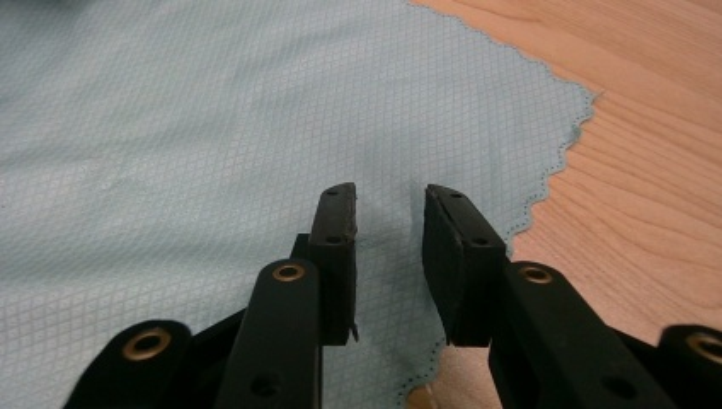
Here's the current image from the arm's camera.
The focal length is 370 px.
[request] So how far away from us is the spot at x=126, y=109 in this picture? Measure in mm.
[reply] 133 mm or so.
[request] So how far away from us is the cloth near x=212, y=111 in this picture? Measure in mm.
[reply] 133 mm or so.
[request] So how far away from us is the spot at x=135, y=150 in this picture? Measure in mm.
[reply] 125 mm or so.
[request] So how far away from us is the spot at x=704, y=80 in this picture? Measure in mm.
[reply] 145 mm or so.
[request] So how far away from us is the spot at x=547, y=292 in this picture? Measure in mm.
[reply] 64 mm or so.
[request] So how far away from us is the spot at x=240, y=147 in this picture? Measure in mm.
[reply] 127 mm or so.
